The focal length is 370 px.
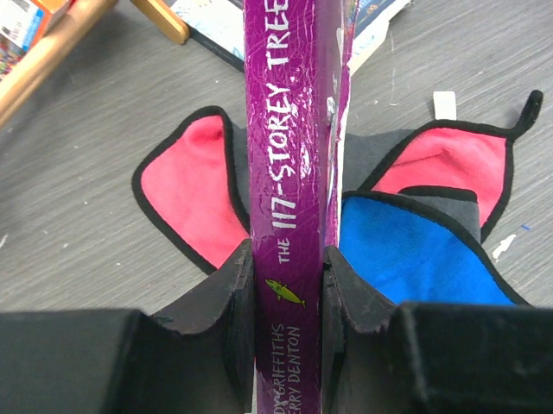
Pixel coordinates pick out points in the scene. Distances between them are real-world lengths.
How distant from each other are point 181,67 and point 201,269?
0.220 metres

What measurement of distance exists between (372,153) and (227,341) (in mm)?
280

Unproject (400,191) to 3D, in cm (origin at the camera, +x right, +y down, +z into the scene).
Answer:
(10.5, -1.3, 31.1)

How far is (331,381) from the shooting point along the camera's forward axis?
0.289ft

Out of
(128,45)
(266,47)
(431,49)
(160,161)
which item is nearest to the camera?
(266,47)

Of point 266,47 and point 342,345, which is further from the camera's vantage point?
point 266,47

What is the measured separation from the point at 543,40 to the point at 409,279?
0.313 m

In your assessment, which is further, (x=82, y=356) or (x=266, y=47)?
(x=266, y=47)

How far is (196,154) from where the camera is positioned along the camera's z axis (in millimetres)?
351

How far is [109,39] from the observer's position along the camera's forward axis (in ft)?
1.385

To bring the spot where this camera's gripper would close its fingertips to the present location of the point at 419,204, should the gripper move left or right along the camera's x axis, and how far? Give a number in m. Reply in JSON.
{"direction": "right", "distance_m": 0.099}

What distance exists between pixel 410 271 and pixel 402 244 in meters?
0.022

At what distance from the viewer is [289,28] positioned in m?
0.103

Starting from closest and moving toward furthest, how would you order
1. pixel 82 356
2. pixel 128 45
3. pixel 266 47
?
pixel 82 356 < pixel 266 47 < pixel 128 45

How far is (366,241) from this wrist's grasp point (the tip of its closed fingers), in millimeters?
150

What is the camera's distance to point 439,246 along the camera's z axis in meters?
0.271

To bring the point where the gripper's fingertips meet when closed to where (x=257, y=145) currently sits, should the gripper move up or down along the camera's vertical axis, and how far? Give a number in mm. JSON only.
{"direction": "up", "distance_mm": 37}

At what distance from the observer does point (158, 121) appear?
0.381m

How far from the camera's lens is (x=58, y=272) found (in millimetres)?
335

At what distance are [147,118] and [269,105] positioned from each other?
30.9 cm

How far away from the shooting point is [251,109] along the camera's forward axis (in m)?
0.111

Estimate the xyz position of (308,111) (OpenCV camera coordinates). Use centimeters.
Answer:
(0.9, -2.7, 10.7)

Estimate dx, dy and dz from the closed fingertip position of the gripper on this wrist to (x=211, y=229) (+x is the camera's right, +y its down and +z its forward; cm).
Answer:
(-6.1, 0.1, 18.1)

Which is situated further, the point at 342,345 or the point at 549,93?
the point at 549,93

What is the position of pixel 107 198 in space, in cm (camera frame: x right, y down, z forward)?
(-15.8, -0.8, 35.5)

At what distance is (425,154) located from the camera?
32.6cm

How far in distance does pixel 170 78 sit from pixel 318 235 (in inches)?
13.45
